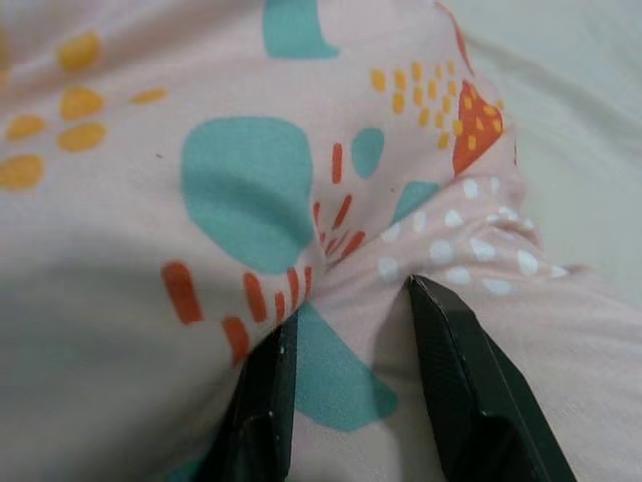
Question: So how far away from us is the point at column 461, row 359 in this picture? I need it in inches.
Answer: About 3.0 in.

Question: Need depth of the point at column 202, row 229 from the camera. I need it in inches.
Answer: About 2.4 in.

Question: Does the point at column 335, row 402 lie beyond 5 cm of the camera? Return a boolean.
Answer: True

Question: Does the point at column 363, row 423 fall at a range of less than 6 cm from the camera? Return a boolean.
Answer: False

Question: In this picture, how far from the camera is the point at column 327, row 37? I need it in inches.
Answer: About 3.4 in.

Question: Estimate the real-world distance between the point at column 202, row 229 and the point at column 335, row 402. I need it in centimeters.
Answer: About 5.7 cm.

